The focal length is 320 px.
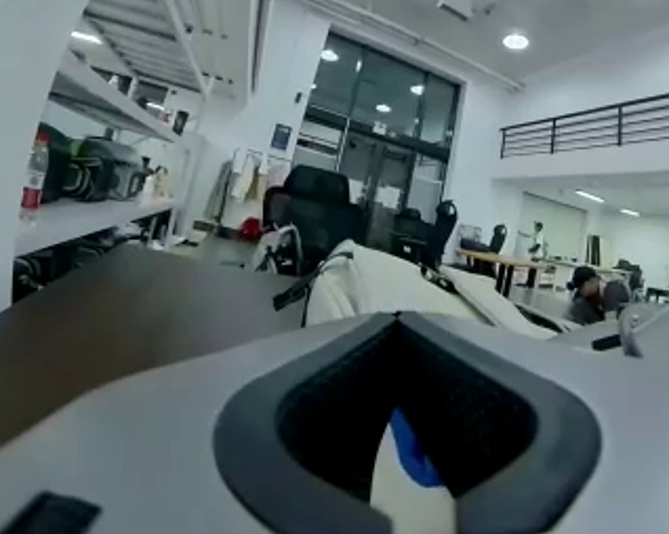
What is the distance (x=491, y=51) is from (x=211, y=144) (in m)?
6.202

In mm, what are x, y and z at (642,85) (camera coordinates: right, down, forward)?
(5150, -2642, 3131)

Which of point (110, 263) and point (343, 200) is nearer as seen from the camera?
point (110, 263)

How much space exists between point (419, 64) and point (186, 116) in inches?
224.41

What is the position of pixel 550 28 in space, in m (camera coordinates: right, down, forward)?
(4.390, -4.629, 4.204)

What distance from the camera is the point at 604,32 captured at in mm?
3583

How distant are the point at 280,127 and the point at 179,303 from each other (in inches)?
212.13

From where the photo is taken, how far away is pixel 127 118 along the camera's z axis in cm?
117.1

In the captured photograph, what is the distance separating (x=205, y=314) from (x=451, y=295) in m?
0.384

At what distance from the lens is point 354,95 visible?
5703mm

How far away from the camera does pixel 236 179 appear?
16.948ft

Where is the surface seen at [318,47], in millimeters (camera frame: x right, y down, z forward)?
(-440, -4064, 5015)

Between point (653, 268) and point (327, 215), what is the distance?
759.7 centimetres

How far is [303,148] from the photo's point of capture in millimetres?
5705

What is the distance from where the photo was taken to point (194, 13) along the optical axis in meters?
2.596

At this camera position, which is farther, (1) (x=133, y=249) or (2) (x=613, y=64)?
(2) (x=613, y=64)

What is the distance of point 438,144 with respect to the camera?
6.359m

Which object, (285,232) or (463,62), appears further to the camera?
(463,62)

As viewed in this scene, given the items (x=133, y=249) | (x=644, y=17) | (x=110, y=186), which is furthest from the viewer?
(x=644, y=17)

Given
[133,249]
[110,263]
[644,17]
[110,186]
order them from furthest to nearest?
[644,17] → [110,186] → [133,249] → [110,263]

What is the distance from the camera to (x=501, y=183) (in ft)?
21.161

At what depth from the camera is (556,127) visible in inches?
193.15

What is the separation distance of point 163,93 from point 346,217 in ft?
16.588
